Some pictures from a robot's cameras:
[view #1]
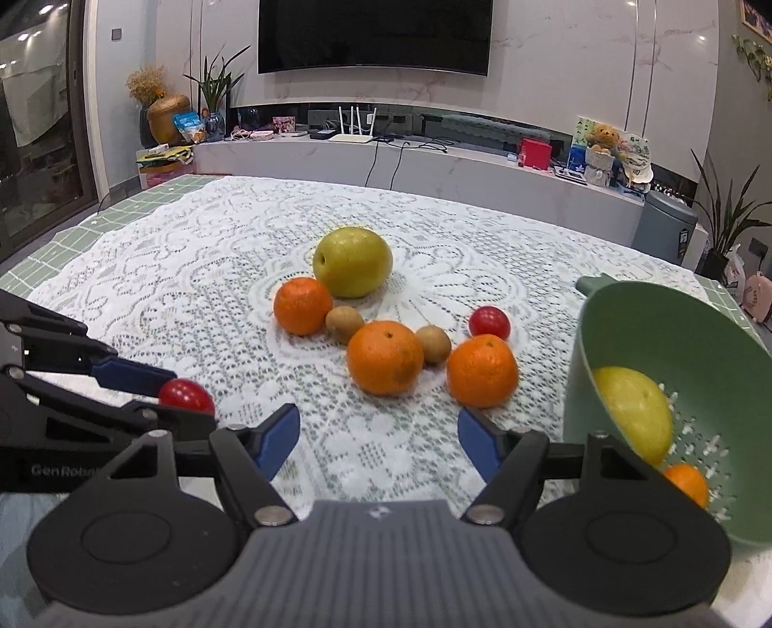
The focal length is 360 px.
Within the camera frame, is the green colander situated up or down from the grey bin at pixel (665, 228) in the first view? down
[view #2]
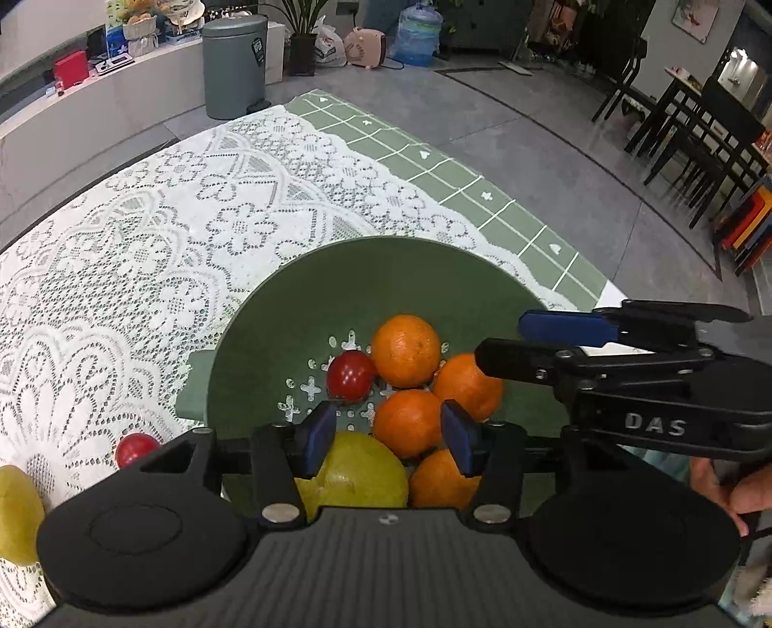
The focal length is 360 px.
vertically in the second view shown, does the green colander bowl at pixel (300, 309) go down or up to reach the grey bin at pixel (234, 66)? up
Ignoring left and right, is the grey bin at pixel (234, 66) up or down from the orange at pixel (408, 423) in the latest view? up
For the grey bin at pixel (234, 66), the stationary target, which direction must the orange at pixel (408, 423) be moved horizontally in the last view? left
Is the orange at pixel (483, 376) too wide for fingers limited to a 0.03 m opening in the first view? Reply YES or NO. YES
